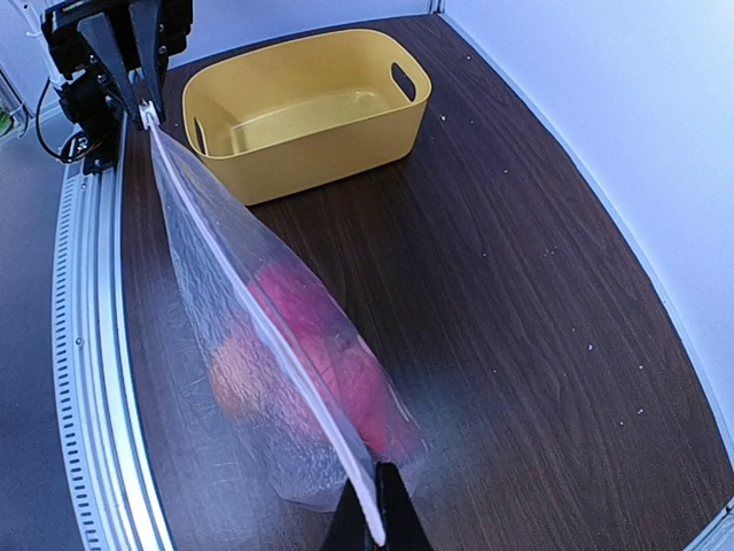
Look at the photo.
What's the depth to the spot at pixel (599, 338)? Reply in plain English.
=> Measured from the camera, the spot at pixel (599, 338) is 436 millimeters away.
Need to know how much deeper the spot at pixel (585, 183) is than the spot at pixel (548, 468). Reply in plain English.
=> The depth gap between the spot at pixel (548, 468) and the farther spot at pixel (585, 183) is 182 millimeters.
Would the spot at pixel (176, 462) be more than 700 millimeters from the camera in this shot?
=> no
